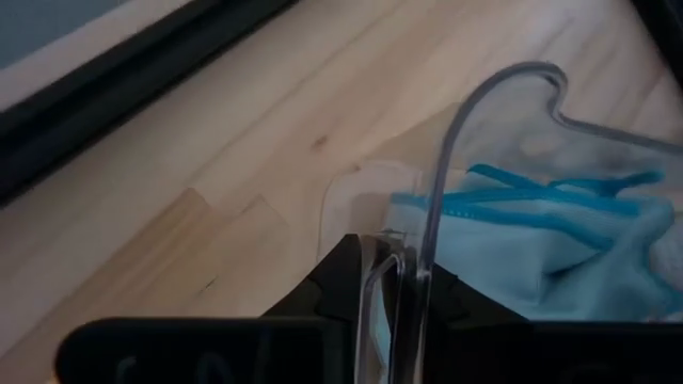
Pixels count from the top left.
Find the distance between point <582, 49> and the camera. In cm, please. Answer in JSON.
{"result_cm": 29.6}
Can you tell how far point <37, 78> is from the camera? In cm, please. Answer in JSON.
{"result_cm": 13.4}
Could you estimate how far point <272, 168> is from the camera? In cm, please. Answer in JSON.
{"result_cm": 17.3}
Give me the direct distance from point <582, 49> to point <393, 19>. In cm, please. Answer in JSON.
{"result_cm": 19.5}
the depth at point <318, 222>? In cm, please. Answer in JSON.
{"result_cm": 18.0}
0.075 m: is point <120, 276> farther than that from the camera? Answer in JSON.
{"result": true}
